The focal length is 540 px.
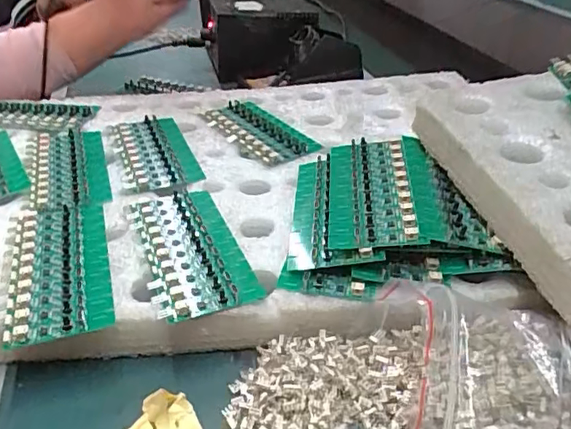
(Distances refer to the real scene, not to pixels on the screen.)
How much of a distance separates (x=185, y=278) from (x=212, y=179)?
0.438 feet

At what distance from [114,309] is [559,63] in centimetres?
36.5

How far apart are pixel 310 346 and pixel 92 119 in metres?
0.373

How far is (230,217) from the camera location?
41.7cm

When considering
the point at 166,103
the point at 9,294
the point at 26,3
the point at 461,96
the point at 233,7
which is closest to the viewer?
the point at 9,294

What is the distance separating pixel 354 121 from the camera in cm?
54.9

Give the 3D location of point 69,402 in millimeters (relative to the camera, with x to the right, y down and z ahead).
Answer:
(-130, 113, 323)

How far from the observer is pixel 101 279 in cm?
35.7

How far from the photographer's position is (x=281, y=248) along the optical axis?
14.90 inches

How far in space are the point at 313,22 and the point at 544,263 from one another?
0.494 meters

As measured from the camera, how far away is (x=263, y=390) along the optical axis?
0.307m

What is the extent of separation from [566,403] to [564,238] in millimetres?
86

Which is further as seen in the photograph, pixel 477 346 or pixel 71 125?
pixel 71 125

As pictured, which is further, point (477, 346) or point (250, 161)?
point (250, 161)

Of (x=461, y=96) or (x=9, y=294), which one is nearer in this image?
(x=9, y=294)

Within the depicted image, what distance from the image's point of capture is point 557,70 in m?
0.412

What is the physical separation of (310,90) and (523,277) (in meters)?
0.367

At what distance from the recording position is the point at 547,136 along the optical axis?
0.370m

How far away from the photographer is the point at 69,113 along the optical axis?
58.2 centimetres

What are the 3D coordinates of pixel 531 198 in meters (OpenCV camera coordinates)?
(0.143, -0.009, 0.316)

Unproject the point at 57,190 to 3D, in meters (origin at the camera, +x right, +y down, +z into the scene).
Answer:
(-0.188, -0.020, 0.445)

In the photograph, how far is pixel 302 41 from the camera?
2.279 ft

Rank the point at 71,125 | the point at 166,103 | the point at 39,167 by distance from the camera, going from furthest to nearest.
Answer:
the point at 166,103 → the point at 71,125 → the point at 39,167
